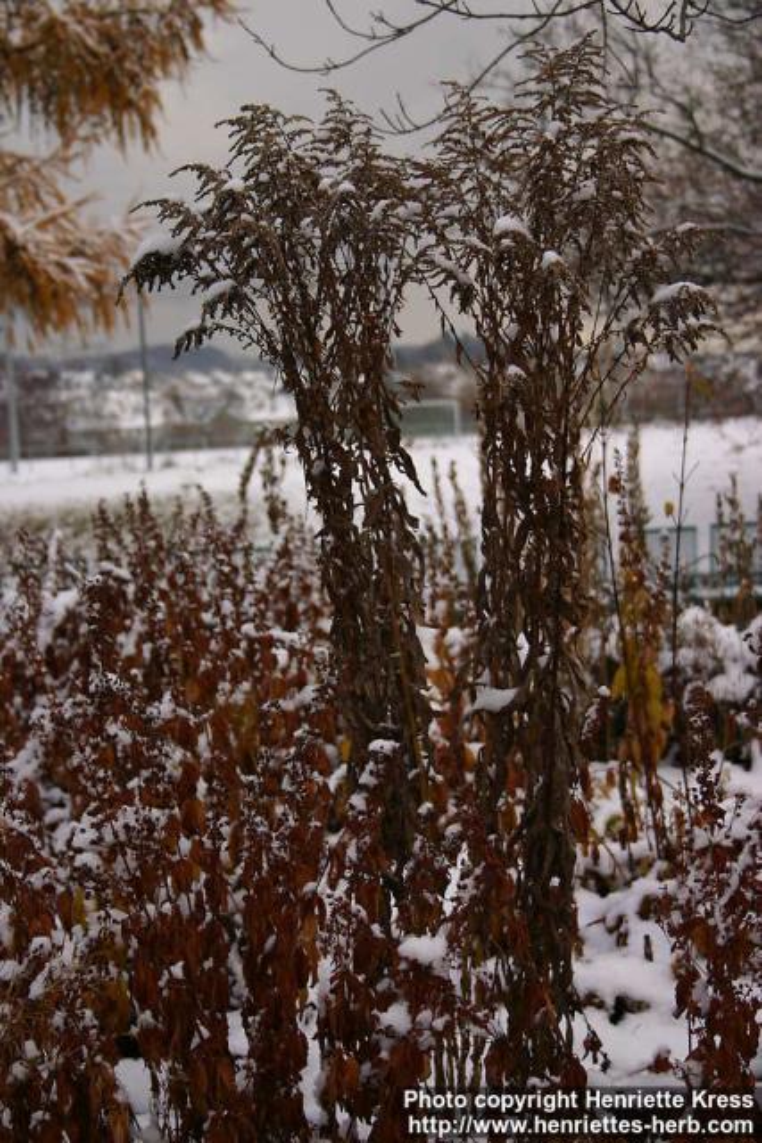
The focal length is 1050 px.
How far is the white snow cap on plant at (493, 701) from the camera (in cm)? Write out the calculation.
Opposite edges: (475, 697), (516, 700)
True size ≈ 8.9 cm
Apparent size = √((516 - 475)² + (700 - 697)²) = 41 px
Depth = focal length × true size / apparent size = 1050 × 8.9 / 41 = 227.9 cm
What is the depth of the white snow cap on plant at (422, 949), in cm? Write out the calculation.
Opposite edges: (397, 951), (447, 951)
True size ≈ 9.4 cm
Apparent size = 447 - 397 = 50 px
Depth = focal length × true size / apparent size = 1050 × 9.4 / 50 = 197.4 cm
